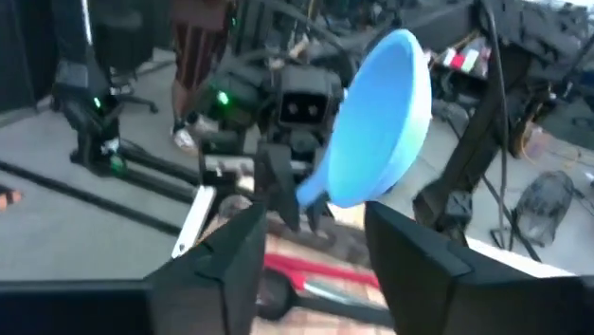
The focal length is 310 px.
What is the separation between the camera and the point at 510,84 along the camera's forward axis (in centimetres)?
35.5

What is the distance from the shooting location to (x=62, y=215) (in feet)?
4.83

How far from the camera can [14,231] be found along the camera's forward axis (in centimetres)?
134.1

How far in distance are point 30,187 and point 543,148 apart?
5494 mm

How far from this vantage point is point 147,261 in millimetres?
1391

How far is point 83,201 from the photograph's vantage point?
1.58 m

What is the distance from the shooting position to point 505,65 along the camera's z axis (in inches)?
13.61

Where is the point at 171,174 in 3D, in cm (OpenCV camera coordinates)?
(-23.4, 1.2, 57.2)

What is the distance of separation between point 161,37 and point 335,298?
151.50 inches

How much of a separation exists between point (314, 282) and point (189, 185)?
29.2 cm

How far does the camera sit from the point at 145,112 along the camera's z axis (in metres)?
2.50

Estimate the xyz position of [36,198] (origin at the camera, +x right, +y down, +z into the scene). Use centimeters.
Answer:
(-130.7, 15.7, 151.5)

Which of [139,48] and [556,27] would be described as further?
[139,48]

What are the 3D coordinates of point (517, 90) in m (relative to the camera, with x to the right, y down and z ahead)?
(0.257, -0.089, 0.356)

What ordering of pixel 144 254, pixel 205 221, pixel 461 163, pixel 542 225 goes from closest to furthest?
pixel 461 163 < pixel 205 221 < pixel 144 254 < pixel 542 225

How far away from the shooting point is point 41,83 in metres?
2.09

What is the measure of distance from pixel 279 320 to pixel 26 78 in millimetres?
2498

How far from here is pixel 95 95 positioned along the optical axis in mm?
493

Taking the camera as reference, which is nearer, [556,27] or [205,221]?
[556,27]

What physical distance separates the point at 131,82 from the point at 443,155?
3134 millimetres

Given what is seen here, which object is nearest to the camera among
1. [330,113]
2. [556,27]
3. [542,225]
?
[330,113]

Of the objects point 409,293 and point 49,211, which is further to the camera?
point 49,211

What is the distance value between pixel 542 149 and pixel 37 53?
559.4 centimetres
